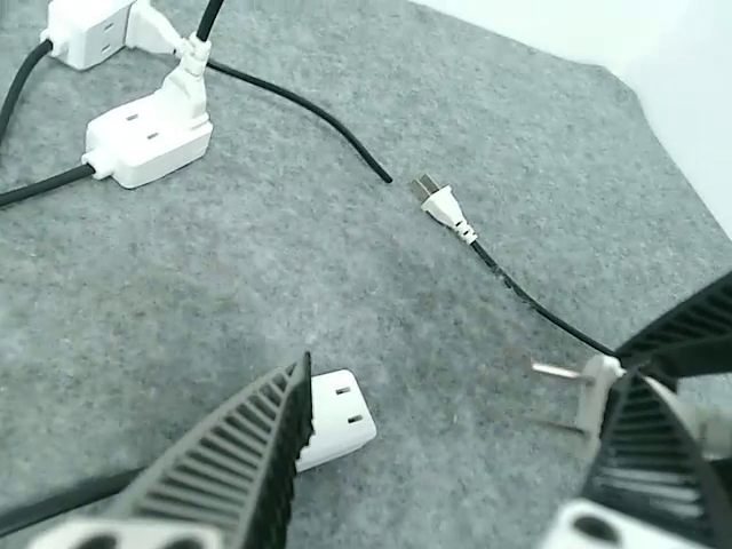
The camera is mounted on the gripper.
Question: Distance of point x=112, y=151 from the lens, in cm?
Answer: 19.5cm.

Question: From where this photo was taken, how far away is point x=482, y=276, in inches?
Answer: 10.8in.

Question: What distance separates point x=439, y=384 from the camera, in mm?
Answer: 233mm.

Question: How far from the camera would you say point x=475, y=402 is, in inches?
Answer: 9.4in.

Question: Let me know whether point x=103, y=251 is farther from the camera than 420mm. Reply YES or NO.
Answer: NO.

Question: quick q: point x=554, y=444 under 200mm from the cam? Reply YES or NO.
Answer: NO.

